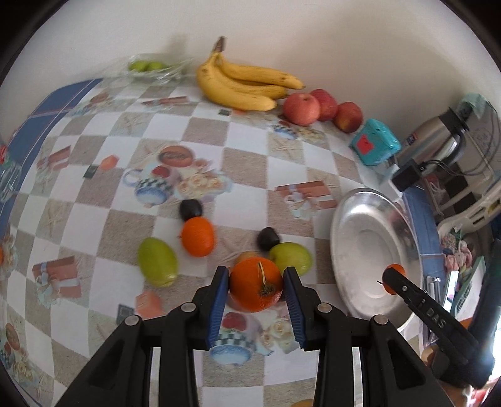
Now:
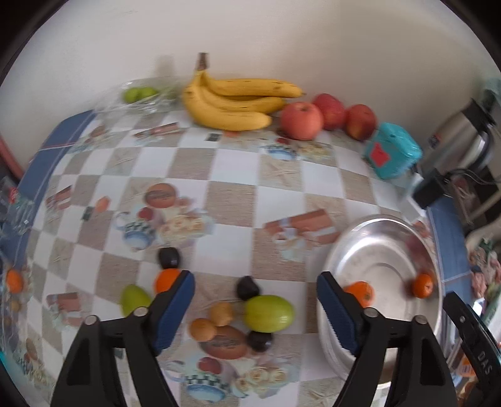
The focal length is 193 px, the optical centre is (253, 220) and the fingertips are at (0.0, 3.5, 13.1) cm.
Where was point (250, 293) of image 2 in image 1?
[272, 242]
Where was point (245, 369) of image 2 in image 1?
[269, 322]
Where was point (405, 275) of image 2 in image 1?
[388, 242]
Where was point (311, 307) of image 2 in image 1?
[319, 260]
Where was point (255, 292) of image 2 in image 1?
[277, 241]
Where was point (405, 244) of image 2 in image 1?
[389, 218]
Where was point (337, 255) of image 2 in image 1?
[338, 217]
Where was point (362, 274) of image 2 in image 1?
[356, 235]
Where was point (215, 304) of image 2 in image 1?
[238, 255]
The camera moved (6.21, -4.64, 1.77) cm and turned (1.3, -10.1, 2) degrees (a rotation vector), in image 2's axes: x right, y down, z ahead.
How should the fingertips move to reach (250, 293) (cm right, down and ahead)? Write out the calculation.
Match in image 1: (272, 242)
Lens distortion: small
Corrected for the turn = (272, 242) rotated by (-1.3, 10.1, -2) degrees = (308, 246)
Parallax in x = 308 - 250 = 58 px
Pixels from centre = 308 - 253 = 55 px
Depth = (focal length × move right - pixels from centre × move ahead) / parallax = (193 × 6.21 - 55 × 1.77) / 58 = (1198.53 - 97.35) / 58 = 1101.18 / 58 = 19.0 cm
Right of the camera ≈ -0.3 cm
Down from the camera ≈ 7.5 cm
Offset = (right, down, depth) - fingertips = (-0.3, 7.5, 19.0) - (0.0, 3.5, 13.1) = (-0.3, 4.0, 5.9) cm
Between the fingers? no
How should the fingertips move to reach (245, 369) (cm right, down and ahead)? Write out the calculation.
Match in image 1: (269, 322)
Lens distortion: too large to triangulate
Depth by eye ≈ 16.1 cm
Right of the camera ≈ -0.9 cm
Down from the camera ≈ 16.0 cm
Offset = (right, down, depth) - fingertips = (-0.9, 16.0, 16.1) - (0.0, 3.5, 13.1) = (-0.9, 12.5, 3.0) cm
Between the fingers? no
